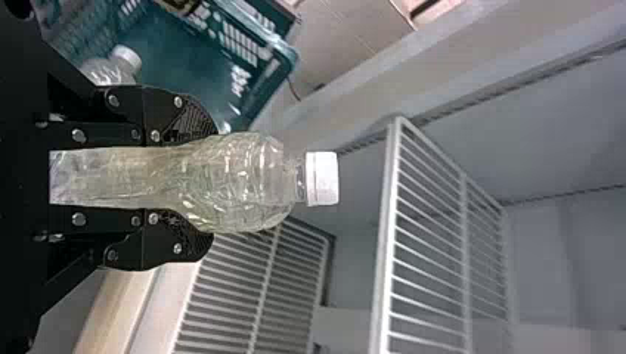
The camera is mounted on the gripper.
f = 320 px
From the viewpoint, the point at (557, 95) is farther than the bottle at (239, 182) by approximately 19.0 centimeters.
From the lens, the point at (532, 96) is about 33.6 centimeters away.
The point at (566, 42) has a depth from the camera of 27.7 centimeters.
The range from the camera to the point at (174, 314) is 56.6 centimeters.
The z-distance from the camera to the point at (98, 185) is 13.4 centimeters.
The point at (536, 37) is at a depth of 27.9 centimeters.
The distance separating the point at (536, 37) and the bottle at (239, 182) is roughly 29.3 centimeters.
